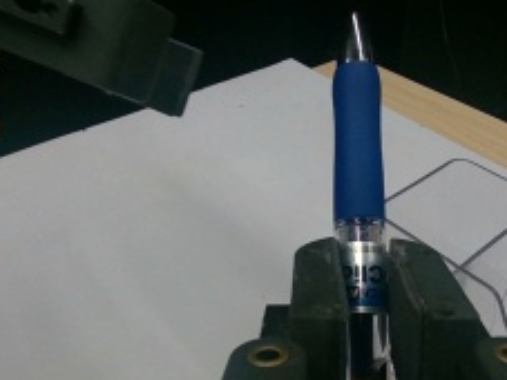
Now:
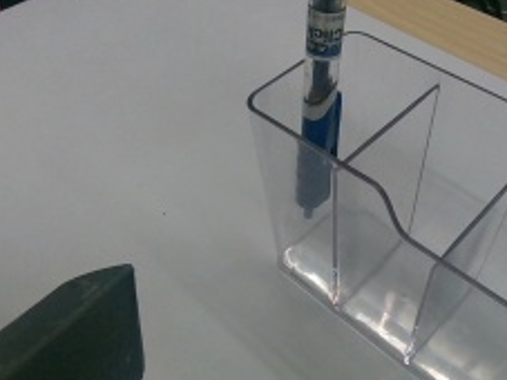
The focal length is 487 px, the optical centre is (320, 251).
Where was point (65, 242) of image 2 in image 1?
[174, 314]
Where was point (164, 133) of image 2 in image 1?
[264, 225]
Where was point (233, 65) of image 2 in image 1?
[326, 172]
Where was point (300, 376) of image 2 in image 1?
out of view
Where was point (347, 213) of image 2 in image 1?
hidden
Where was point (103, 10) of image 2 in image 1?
[215, 117]
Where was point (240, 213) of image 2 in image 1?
hidden
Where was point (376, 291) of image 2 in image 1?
out of view
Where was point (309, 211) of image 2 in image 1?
hidden
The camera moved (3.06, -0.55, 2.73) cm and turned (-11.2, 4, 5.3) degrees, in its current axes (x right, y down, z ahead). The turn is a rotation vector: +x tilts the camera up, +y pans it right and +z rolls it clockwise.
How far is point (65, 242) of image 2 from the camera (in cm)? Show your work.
Match in image 1: (174, 314)
Lens distortion: small
With the camera's turn undone = (174, 314) rotated by (11.2, -4, -5.3) degrees = (140, 234)
Shift in x = 140 - 65 = 75 px
Pixels from centre = 140 - 320 = -180 px
Depth = (focal length * move right - pixels from centre * move ahead) / shift = (487 * 3.06 - (-180) * 2.73) / 75 = (1490.22 - (-491.4)) / 75 = 1981.62 / 75 = 26.4 cm
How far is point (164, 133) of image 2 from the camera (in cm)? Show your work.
Match in image 1: (264, 225)
Lens distortion: small
With the camera's turn undone = (264, 225) rotated by (11.2, -4, -5.3) degrees = (220, 134)
Shift in x = 220 - 164 = 56 px
Pixels from centre = 220 - 320 = -100 px
Depth = (focal length * move right - pixels from centre * move ahead) / shift = (487 * 3.06 - (-100) * 2.73) / 56 = (1490.22 - (-273)) / 56 = 1763.22 / 56 = 31.5 cm
